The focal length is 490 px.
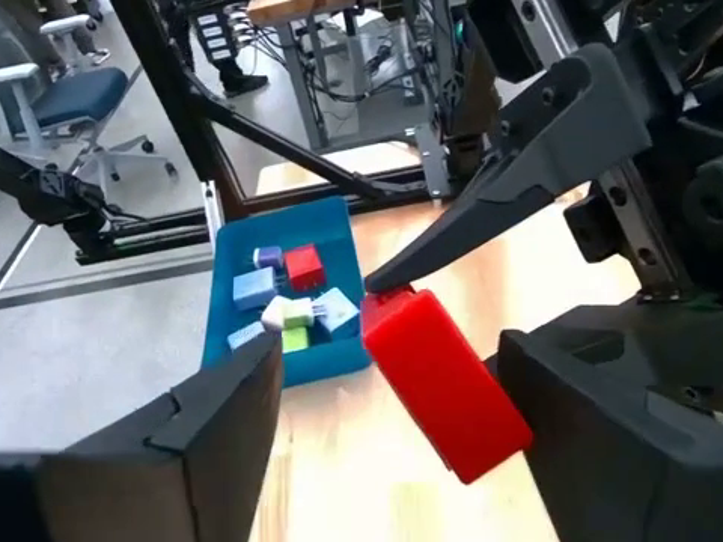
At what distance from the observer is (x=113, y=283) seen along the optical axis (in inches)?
82.05

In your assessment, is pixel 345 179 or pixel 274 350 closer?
pixel 274 350

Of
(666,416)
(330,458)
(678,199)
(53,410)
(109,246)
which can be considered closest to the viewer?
(666,416)

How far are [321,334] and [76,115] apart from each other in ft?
7.431

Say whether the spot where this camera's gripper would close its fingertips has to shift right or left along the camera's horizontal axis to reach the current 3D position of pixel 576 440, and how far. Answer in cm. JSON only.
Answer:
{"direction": "right", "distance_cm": 2.6}

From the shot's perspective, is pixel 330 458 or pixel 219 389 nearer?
pixel 219 389

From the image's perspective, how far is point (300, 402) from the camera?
21.19 inches

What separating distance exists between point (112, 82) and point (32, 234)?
90.3cm

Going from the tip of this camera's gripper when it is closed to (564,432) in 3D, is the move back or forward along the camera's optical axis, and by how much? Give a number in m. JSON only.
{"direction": "back", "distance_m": 0.028}

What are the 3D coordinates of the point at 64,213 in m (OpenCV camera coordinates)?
(-0.434, -0.085, 0.701)

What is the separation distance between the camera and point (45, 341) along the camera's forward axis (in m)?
1.907

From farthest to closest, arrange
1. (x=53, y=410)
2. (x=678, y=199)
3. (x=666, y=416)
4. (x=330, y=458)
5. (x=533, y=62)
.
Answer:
(x=53, y=410)
(x=330, y=458)
(x=533, y=62)
(x=678, y=199)
(x=666, y=416)

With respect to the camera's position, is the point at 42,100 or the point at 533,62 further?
the point at 42,100

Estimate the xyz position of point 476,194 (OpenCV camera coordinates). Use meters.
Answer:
(0.032, -0.021, 0.135)

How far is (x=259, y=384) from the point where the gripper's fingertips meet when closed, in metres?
0.035

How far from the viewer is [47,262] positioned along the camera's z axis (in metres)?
2.298

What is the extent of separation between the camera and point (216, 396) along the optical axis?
0.237 ft

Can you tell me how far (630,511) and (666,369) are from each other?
0.082 m

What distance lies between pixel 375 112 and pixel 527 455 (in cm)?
243.6

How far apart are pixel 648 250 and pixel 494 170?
5.8cm

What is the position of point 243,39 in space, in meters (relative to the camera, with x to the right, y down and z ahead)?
(-0.465, -0.908, 1.899)

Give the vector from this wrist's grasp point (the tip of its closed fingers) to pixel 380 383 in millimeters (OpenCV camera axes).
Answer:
(12, 105, 426)

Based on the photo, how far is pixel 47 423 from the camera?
1.612m

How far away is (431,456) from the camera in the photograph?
18.40 inches

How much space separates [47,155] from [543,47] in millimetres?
2846

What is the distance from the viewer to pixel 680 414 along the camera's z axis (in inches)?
2.69

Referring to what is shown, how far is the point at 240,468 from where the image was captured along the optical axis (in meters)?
0.077
